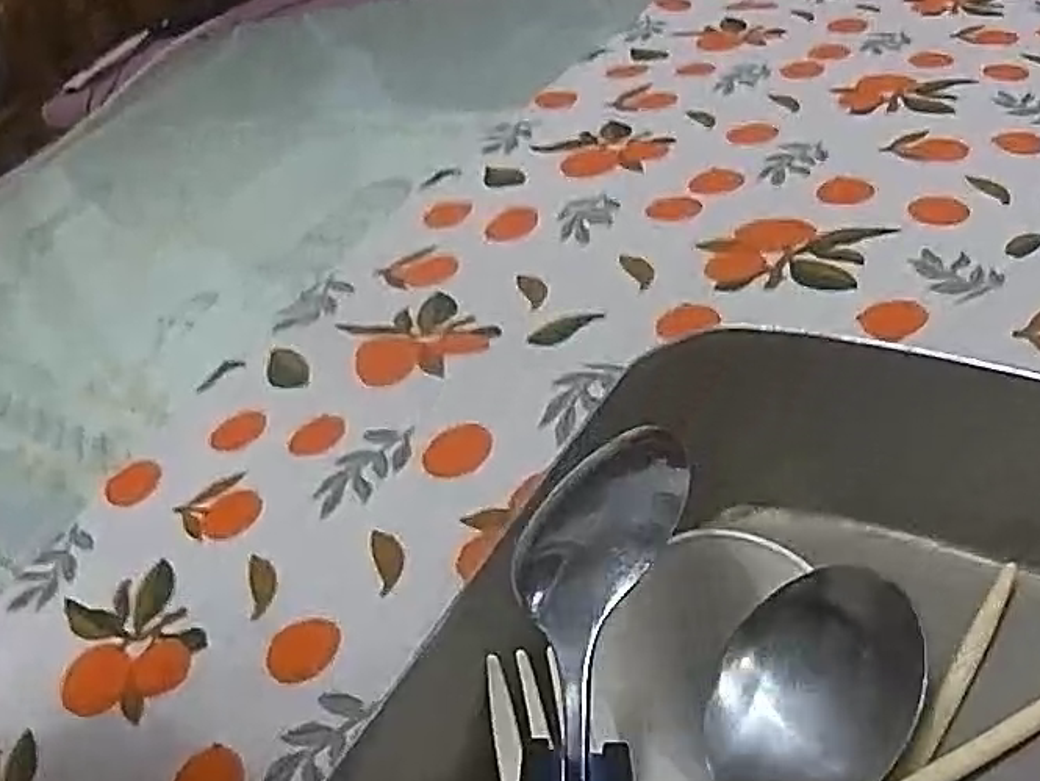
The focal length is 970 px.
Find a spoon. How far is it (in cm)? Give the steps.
Location: (817, 698)
Opposite edges: (707, 701), (915, 725)
Span in the image = √((915 − 707)² + (725 − 701)²) = 209 px
Actual span ≈ 3.9 cm
Depth = focal length × actual span / span in the image = 970 × 3.9 / 209 = 18.1 cm
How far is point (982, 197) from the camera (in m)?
0.307
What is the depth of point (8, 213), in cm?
60.6
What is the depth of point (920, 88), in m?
0.376
